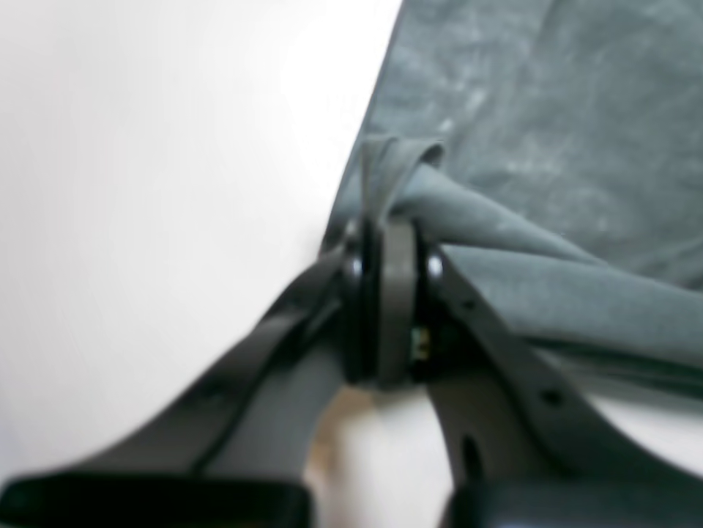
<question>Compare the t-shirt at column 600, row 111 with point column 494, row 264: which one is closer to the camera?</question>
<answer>point column 494, row 264</answer>
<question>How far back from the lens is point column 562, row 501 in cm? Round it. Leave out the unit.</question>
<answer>4</answer>
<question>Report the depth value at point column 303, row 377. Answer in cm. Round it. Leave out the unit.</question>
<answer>8</answer>
